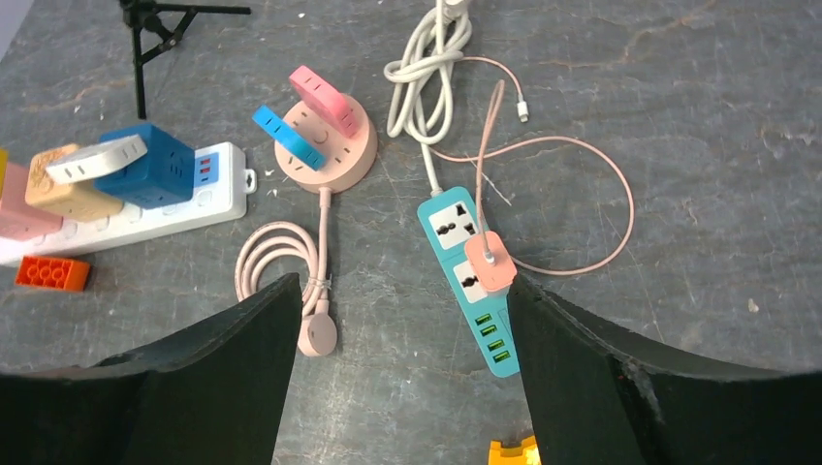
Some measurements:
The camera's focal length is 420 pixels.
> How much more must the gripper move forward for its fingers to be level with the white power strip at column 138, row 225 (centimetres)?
19.9 centimetres in the pointing direction.
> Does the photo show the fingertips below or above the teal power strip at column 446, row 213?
In the photo, the fingertips are below the teal power strip at column 446, row 213.
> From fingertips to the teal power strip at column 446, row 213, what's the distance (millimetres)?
217 millimetres, roughly.
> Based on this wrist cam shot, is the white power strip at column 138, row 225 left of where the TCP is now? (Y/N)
Y.
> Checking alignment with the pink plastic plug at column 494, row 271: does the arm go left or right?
Right, no doubt.
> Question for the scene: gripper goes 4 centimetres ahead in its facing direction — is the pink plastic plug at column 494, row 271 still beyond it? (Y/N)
Y.
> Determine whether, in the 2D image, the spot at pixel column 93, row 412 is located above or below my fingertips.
In the 2D image, the spot at pixel column 93, row 412 is below the fingertips.
